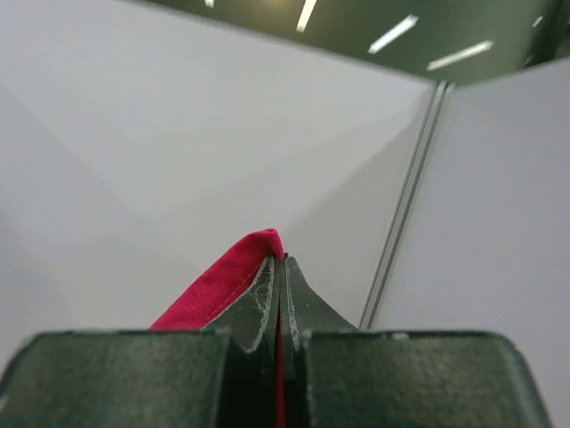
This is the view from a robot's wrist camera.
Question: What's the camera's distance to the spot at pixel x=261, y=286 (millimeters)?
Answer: 109

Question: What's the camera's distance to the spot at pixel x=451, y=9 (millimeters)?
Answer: 2108

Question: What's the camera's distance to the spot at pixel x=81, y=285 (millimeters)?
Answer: 817

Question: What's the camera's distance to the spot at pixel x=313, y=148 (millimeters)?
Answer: 781

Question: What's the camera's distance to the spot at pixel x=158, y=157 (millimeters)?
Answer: 769

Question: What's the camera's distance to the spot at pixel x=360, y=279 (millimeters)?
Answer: 847

